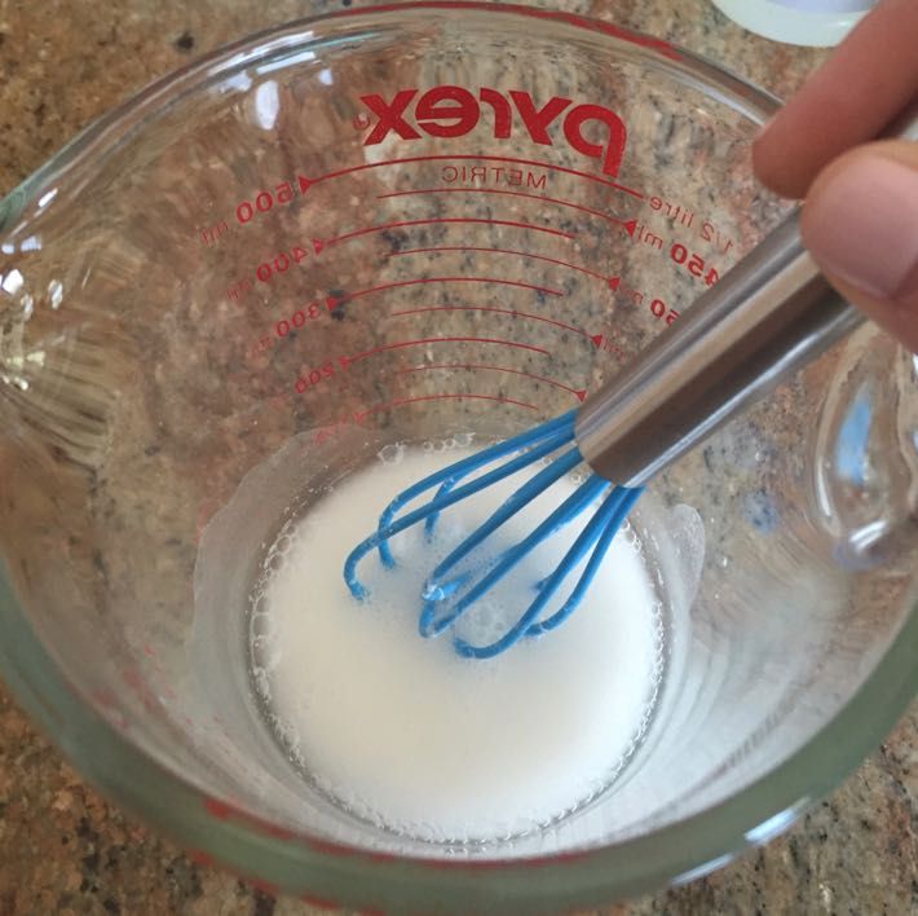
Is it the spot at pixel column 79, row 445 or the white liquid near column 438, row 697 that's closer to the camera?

Going with the spot at pixel column 79, row 445.

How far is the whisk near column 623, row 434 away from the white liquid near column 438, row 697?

roughly 92 millimetres

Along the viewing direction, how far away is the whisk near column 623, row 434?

I'd say 269 millimetres.

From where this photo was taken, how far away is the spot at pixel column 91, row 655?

Approximately 266 millimetres.

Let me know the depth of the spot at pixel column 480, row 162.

It's roughly 333 millimetres from the lens.

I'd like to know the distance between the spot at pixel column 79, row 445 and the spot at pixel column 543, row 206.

About 111 millimetres.

